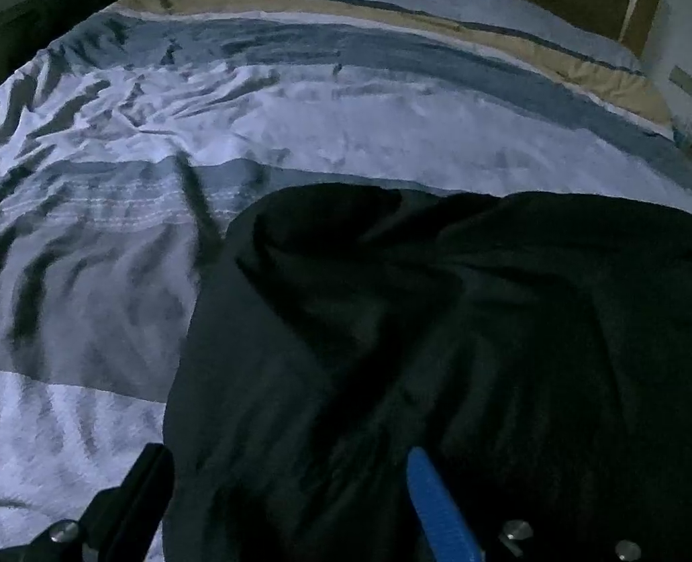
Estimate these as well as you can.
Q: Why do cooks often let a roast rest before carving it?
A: Resting helps the meat keep more of its juices when it is cut.
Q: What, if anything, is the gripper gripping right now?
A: It doesn't appear to be gripping anything.
Q: From where this photo was taken, how far away is the striped bedcover at (28,262)? Measure in m.
A: I'd estimate 0.282 m.
Q: What is the distance between point (26,512) and the striped bedcover at (28,262), measured point to point? Measure in m.
A: Best guess: 0.215 m.
Q: Estimate how far from the lens point (104,256) is. Measure in m.
A: Close to 0.302 m.
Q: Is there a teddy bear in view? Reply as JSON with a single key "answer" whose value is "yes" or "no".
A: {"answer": "no"}
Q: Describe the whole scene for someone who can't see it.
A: A dimly lit bed is spread with a wrinkled cover in broad bands of pale, grey, blue and tan. A large piece of black fabric lies on top of it, filling much of the lower right. Parts of a gripper, one black and one blue, poke in from the bottom edge.
